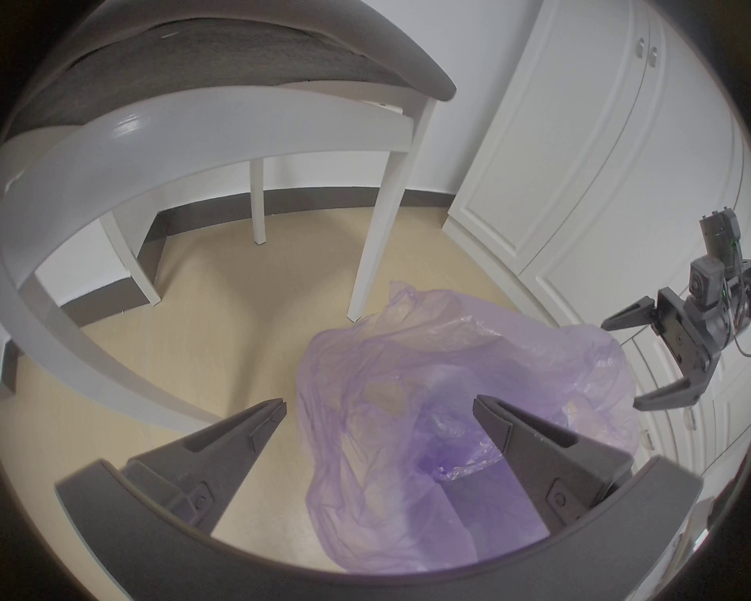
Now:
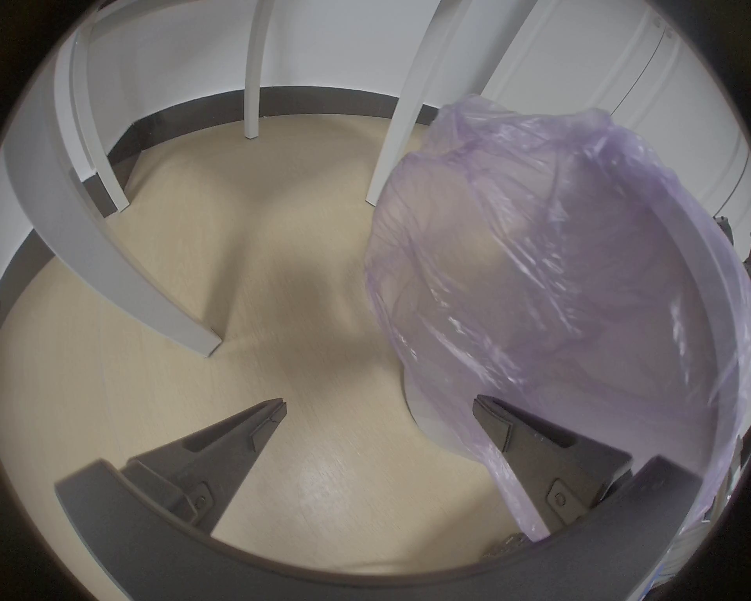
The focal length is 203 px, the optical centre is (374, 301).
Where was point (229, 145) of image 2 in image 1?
[241, 251]
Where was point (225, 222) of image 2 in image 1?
[240, 338]
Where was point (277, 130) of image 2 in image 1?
[282, 233]
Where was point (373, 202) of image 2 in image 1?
[353, 318]
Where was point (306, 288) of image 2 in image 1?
[296, 398]
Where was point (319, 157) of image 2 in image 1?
[314, 269]
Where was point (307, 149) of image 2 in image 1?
[305, 259]
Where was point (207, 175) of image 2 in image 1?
[224, 285]
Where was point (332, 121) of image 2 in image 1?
[330, 218]
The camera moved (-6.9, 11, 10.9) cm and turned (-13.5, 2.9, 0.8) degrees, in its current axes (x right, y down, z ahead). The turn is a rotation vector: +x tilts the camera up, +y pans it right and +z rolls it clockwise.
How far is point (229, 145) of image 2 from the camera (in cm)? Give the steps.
Same point in image 1: (241, 251)
Lens distortion: too large to triangulate
Depth by eye ≈ 32.6 cm
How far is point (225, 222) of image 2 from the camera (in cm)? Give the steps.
Same point in image 1: (240, 338)
Lens distortion: too large to triangulate
Depth by eye ≈ 24.4 cm
